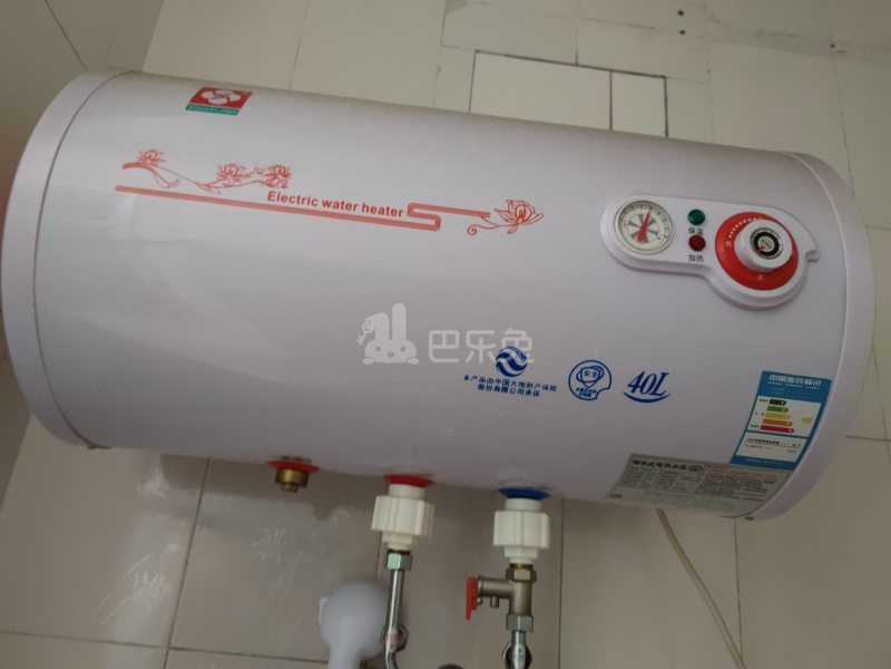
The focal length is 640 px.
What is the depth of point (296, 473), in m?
0.536
